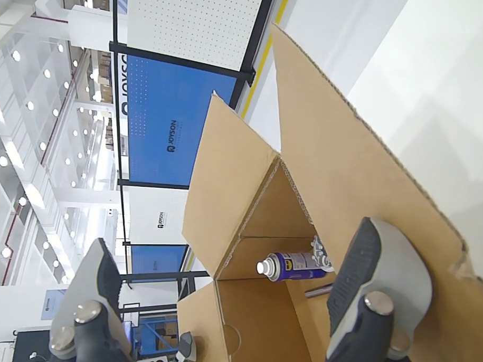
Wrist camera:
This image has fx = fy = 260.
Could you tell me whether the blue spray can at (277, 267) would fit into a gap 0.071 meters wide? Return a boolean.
true
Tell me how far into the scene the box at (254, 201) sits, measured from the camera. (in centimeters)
The distance from the camera to the box at (254, 201) is 31.9 centimeters.
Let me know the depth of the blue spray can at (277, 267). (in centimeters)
In camera coordinates, the blue spray can at (277, 267) has a depth of 37.1 centimeters.
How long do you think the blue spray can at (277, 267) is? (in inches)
At full length, the blue spray can at (277, 267) measures close to 3.6 inches.
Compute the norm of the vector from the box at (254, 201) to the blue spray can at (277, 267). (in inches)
The distance separating the box at (254, 201) and the blue spray can at (277, 267) is roughly 4.4 inches.
